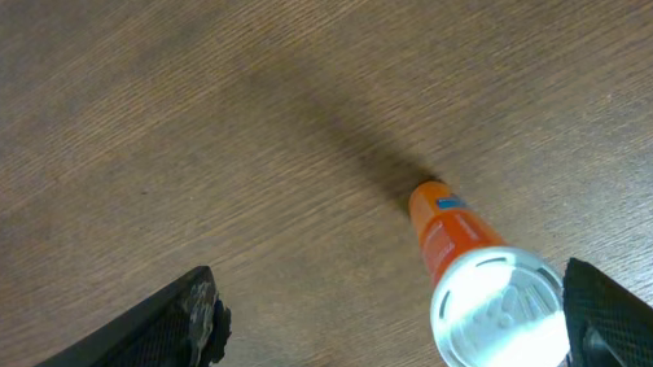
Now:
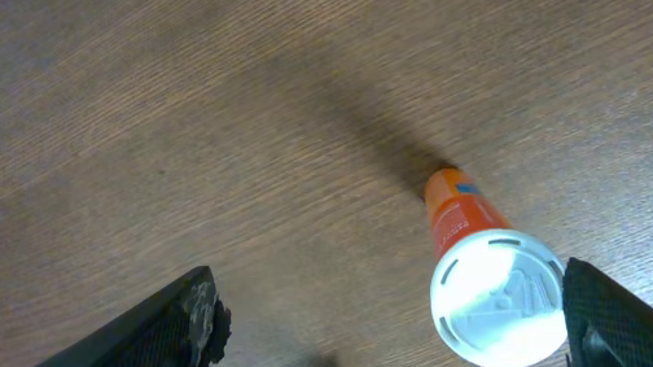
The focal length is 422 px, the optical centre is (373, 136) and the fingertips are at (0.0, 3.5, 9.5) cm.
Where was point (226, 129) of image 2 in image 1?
[207, 147]
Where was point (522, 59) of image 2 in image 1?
[498, 66]
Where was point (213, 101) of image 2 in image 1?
[192, 120]
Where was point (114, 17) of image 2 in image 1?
[91, 39]
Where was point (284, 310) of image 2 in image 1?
[273, 326]
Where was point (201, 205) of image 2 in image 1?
[184, 225]
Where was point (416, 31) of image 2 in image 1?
[392, 42]
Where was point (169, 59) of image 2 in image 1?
[147, 79]
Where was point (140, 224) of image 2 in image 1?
[124, 247]
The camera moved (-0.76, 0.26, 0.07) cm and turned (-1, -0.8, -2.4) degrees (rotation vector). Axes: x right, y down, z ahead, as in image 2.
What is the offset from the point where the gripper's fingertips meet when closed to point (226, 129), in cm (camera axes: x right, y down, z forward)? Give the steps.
Same point in image 1: (207, 147)
Lens distortion: small
Corrected for the turn = (207, 147) rotated by (1, 0.8, 2.4) degrees = (214, 133)
Parallax in x = 214 − 226 = -12 px
Pixels from centre = 214 − 373 = -159 px
Depth = (focal length × move right − pixels from centre × move ahead) ÷ parallax = (422 × (-0.76) − (-159) × 0.07) ÷ (-12) = (-320.72 − (-11.13)) ÷ (-12) = -309.59 ÷ (-12) = 25.8 cm
Right of the camera = (x − centre x) × depth ÷ focal length = (226 − 373) × 25.8 ÷ 422 = -9.0 cm
Down from the camera = (y − centre y) × depth ÷ focal length = (129 − 136) × 25.8 ÷ 422 = -0.4 cm
From the fingertips = (right, down, depth) − fingertips = (-9.0, -0.4, 25.8) − (0.0, 3.5, 9.5) = (-9.0, -3.9, 16.3) cm
Would the fingertips close on that exact spot? no
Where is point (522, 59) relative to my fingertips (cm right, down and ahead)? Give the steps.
Same point in image 1: (498, 66)
Lens distortion: small
Corrected for the turn = (498, 66) rotated by (1, 0.8, 2.4) degrees = (508, 64)
Parallax in x = 508 − 522 = -14 px
Pixels from centre = 508 − 373 = 135 px
Depth = (focal length × move right − pixels from centre × move ahead) ÷ parallax = (422 × (-0.76) − 135 × 0.07) ÷ (-14) = (-320.72 − 9.45) ÷ (-14) = -330.17 ÷ (-14) = 23.6 cm
Right of the camera = (x − centre x) × depth ÷ focal length = (522 − 373) × 23.6 ÷ 422 = 8.3 cm
Down from the camera = (y − centre y) × depth ÷ focal length = (59 − 136) × 23.6 ÷ 422 = -4.3 cm
From the fingertips = (right, down, depth) − fingertips = (8.3, -4.3, 23.6) − (0.0, 3.5, 9.5) = (8.3, -7.8, 14.1) cm
Would the fingertips close on that exact spot? no
